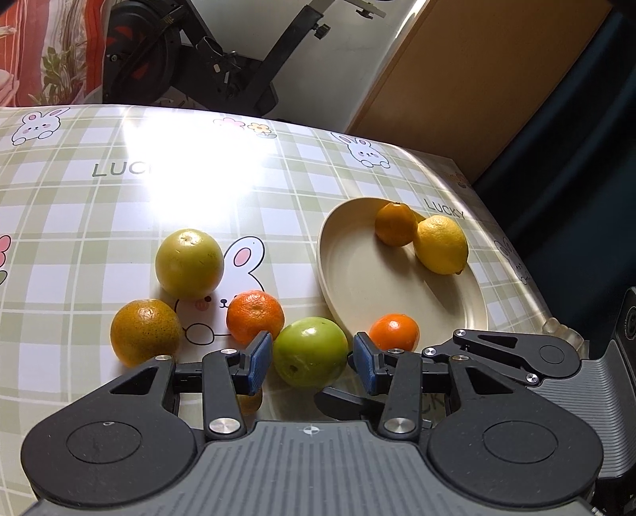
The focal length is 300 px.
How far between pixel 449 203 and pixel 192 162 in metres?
0.375

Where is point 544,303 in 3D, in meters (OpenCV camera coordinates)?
(0.416, 0.063, 0.408)

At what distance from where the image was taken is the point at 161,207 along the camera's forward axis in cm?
21.9

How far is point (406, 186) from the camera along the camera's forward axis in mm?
394

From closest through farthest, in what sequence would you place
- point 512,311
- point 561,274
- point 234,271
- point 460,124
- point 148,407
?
1. point 148,407
2. point 234,271
3. point 512,311
4. point 561,274
5. point 460,124

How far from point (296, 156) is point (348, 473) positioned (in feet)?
1.096

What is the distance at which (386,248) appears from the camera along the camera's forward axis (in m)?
0.291

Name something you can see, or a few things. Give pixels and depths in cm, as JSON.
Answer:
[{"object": "apple", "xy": [310, 351], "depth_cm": 14.5}, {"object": "lemon", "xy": [441, 244], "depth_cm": 26.5}, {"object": "table", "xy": [99, 222], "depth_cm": 18.7}, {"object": "plate", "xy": [398, 286], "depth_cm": 26.8}, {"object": "mandarin", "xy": [394, 332], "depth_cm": 19.8}]

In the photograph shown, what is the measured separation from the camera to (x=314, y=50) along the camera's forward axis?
36.55 inches

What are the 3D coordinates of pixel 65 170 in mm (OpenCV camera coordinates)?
(-229, -92, 194)

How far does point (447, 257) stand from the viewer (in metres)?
0.268

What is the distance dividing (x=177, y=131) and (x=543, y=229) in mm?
634

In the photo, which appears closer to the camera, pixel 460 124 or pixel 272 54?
pixel 460 124

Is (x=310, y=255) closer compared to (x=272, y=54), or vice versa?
(x=310, y=255)

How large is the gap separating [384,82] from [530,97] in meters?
0.314

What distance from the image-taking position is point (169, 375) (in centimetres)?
8.0

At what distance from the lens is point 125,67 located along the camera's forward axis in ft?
2.345

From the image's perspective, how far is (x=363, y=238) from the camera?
284mm
